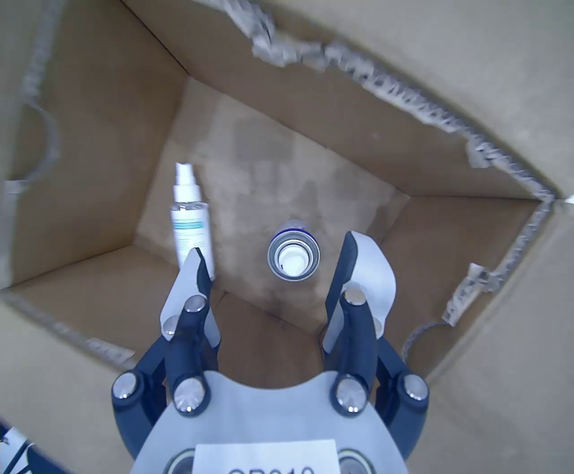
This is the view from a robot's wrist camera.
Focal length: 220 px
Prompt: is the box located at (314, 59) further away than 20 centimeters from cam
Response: No

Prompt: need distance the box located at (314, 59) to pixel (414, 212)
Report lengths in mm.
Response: 196 millimeters

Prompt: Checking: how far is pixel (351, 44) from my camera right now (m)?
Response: 0.092 meters

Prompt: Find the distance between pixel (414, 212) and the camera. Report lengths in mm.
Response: 235 millimeters

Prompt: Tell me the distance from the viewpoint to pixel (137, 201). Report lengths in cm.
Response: 25.1 centimeters

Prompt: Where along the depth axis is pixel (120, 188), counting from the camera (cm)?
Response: 21.5 centimeters

